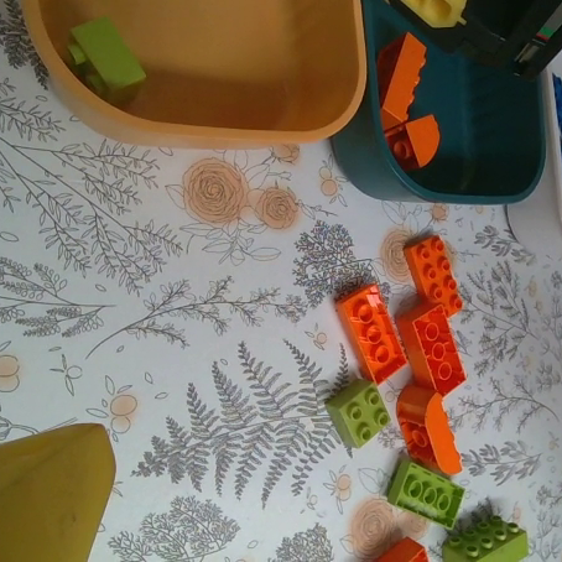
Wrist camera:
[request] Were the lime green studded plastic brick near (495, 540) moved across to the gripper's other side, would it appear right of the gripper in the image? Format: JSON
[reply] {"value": "no"}
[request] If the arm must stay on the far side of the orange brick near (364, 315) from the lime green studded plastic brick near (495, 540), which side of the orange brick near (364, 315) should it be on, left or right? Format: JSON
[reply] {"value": "left"}
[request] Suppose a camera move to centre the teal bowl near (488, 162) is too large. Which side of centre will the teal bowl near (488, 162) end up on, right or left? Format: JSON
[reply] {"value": "left"}
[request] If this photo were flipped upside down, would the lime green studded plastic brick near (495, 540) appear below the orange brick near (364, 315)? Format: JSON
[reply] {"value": "no"}
